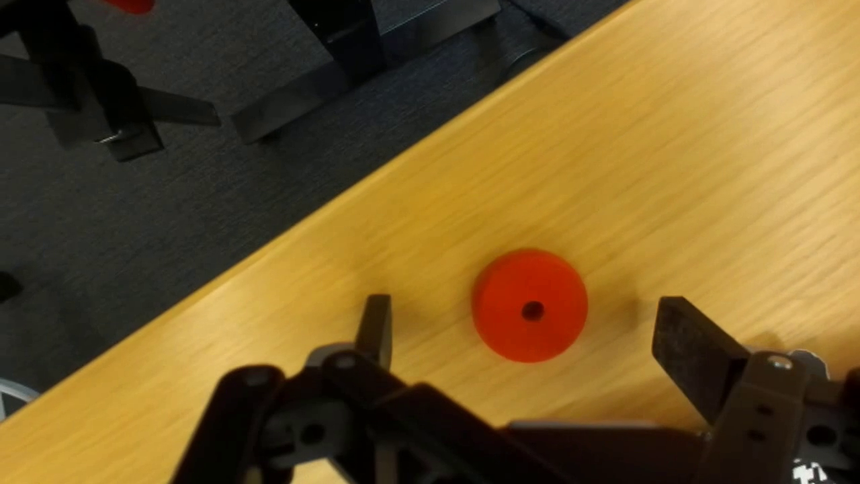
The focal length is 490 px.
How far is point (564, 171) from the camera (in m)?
0.16
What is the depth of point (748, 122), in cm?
15.8
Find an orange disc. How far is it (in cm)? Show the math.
Pixel: (529, 298)
Edges: (472, 305), (587, 305)
Size in pixels = 587 - 472 = 115 px
True size ≈ 3.6 cm
Depth = focal length · true size / size in pixels = 490 · 3.6 / 115 = 15.3 cm
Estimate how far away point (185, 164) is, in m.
0.99
